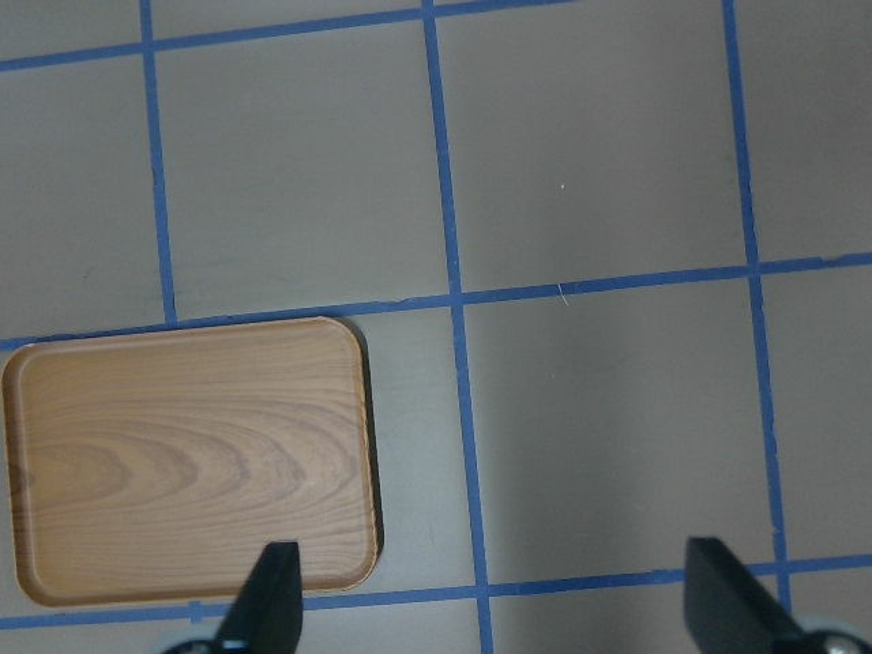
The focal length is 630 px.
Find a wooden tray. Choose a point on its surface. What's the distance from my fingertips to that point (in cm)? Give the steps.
Where the fingertips would meet: pixel (488, 555), depth: about 16.0 cm
Wooden tray: pixel (191, 457), depth: about 53.3 cm
Ahead = object depth - fingertip depth = 53.3 - 16.0 = 37.3 cm
Right of the fingertips: about -22.2 cm
Down from the fingertips: about 5.0 cm
Straight-line distance = sqrt(ahead^2 + right^2 + down^2) = sqrt(37.3^2 + (-22.2)^2 + 5.0^2) = 43.7 cm
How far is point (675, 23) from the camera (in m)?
0.52
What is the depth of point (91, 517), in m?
0.54
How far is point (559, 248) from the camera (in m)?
0.52
